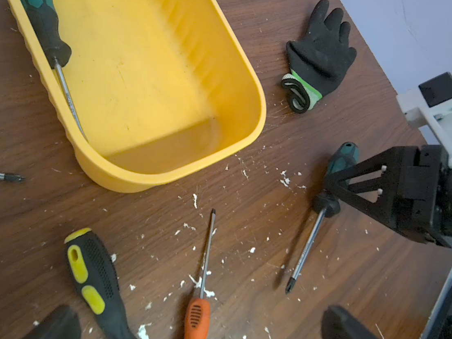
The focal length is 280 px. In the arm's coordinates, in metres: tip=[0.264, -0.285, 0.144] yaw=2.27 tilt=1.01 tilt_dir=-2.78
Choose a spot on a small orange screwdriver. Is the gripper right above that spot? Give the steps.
Small orange screwdriver: pixel (194, 320)
Going straight down, the gripper lands at: (121, 304)
Gap right in the picture ≈ 0.056 m
Gap up in the picture ≈ -0.011 m
Picture right, in the arm's axes = (cos(yaw), sin(yaw)) = (cos(2.27), sin(2.27)) = (-0.644, 0.765)
Picture up, in the arm's axes = (-sin(yaw), cos(yaw)) = (-0.765, -0.644)
Move = gap right * picture right + gap up * picture up = 0.056 * (-0.644, 0.765) + (-0.011) * (-0.765, -0.644) = (-0.028, 0.050) m
Goal = tip + move = (0.264, -0.285) + (-0.028, 0.050) = (0.236, -0.235) m
Length of the move = sqrt((-0.028)^2 + 0.050^2) = 0.057 m
Lined up (within 0.02 m)? 0.057 >= 0.02, so no
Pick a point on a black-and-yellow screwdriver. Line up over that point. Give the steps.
Black-and-yellow screwdriver: pixel (94, 272)
Going straight down, the gripper lands at: (121, 304)
Gap right in the picture ≈ -0.021 m
Gap up in the picture ≈ 0.018 m
Picture right, in the arm's axes = (cos(yaw), sin(yaw)) = (cos(2.27), sin(2.27)) = (-0.644, 0.765)
Picture up, in the arm's axes = (-sin(yaw), cos(yaw)) = (-0.765, -0.644)
Move = gap right * picture right + gap up * picture up = -0.021 * (-0.644, 0.765) + 0.018 * (-0.765, -0.644) = (0.000, -0.028) m
Goal = tip + move = (0.264, -0.285) + (0.000, -0.028) = (0.264, -0.313) m
Length of the move = sqrt(0.000^2 + (-0.028)^2) = 0.028 m
Already lined up (within 0.02 m)? 0.028 >= 0.02, so no
